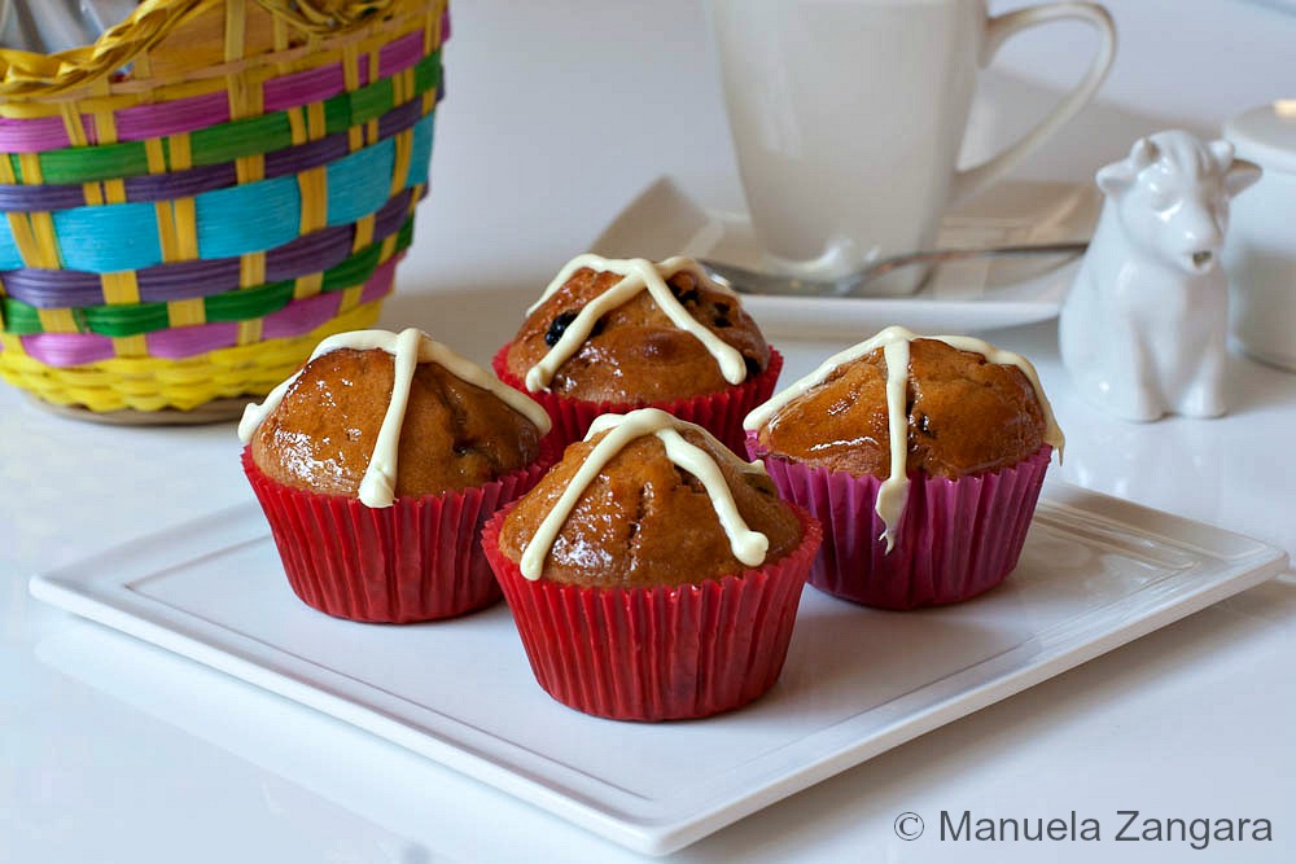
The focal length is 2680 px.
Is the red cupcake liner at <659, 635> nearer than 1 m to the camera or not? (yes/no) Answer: Yes.
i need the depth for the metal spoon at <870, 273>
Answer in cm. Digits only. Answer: 80.3
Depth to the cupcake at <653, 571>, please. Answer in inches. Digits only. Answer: 21.9
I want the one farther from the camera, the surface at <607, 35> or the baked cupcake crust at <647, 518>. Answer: surface at <607, 35>
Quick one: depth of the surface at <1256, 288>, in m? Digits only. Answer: 0.769
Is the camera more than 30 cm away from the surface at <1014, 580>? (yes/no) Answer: Yes.
